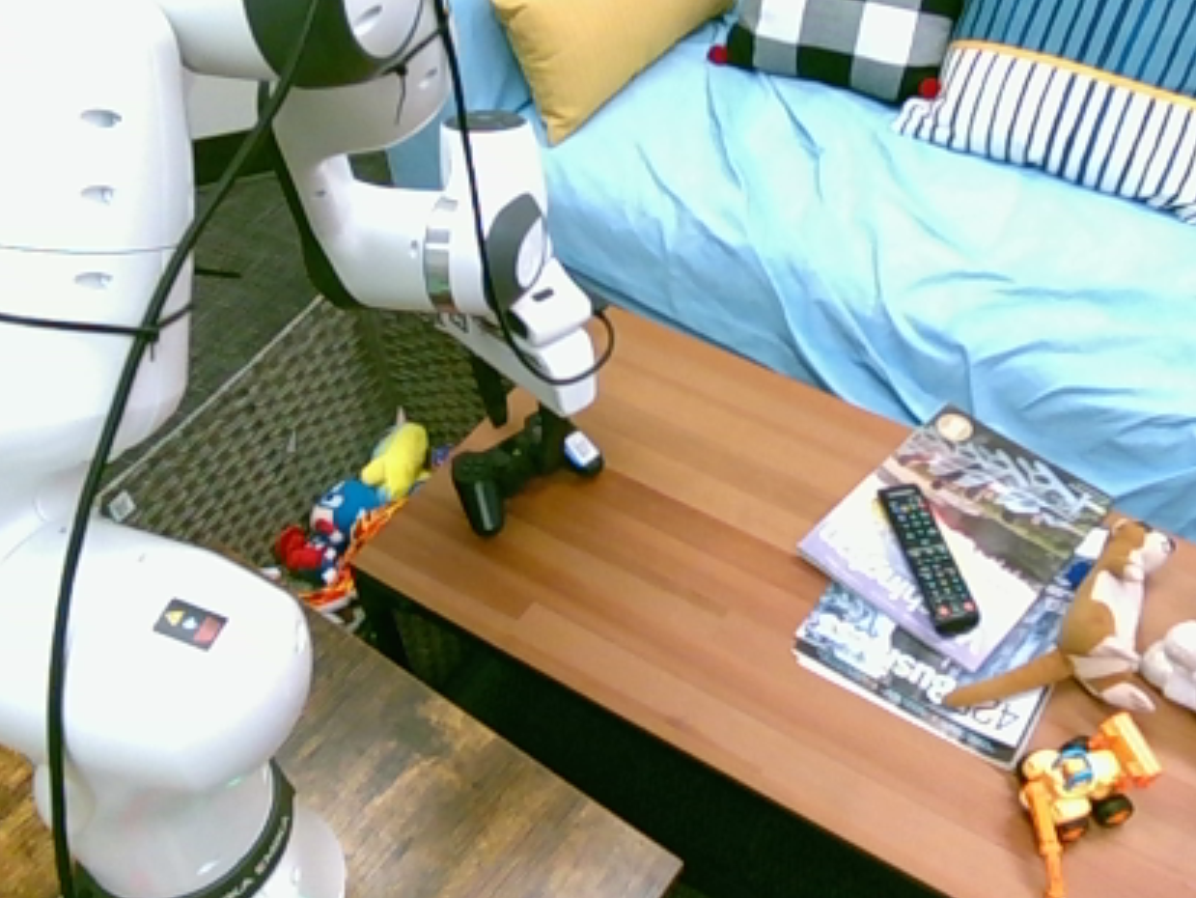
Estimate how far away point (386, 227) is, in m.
0.92
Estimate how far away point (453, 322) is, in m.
1.16
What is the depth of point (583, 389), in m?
1.06
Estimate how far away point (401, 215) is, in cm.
91.9
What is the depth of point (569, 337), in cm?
103.8
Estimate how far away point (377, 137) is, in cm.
73.3
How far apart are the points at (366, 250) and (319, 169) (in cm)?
12.0
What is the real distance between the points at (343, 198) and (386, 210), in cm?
6.3
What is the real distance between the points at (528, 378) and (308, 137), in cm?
37.0
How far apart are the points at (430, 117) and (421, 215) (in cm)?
19.9
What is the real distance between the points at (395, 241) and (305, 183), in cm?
10.0
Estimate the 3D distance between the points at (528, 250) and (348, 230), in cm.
13.7
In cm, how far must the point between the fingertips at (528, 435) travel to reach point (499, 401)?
4.7
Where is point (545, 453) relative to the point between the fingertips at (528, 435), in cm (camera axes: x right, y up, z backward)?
2.2, -1.6, 4.2
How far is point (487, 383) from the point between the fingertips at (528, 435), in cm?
6.7
